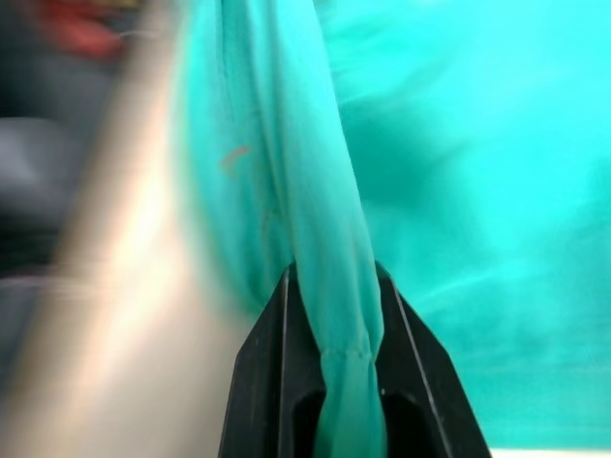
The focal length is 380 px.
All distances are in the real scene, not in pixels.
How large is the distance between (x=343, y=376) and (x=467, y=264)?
5.9cm

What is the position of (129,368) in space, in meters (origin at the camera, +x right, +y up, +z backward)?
(-0.066, -0.052, -0.141)

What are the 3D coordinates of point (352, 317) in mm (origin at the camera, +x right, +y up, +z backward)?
(8, -16, -67)

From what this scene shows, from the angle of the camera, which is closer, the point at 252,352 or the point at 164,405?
the point at 252,352

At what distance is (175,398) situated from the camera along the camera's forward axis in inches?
5.30

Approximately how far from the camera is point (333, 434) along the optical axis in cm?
6.2

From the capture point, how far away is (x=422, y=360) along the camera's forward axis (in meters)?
0.06

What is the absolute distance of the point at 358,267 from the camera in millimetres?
72

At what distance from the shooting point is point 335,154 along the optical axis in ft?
0.25

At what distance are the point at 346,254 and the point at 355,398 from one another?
0.083ft

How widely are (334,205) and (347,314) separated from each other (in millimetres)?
21

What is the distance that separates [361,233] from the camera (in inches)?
2.97

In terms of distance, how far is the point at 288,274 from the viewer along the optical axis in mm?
75

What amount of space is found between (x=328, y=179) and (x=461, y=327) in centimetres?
5.8

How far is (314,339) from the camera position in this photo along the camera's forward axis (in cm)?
6.6

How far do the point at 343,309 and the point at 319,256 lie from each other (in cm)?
1.1

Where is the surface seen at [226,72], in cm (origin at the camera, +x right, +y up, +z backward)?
(-2.2, 4.4, -10.7)

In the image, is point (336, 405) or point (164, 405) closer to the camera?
point (336, 405)

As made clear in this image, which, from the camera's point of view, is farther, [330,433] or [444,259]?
[444,259]

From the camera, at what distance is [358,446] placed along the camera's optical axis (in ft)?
0.20
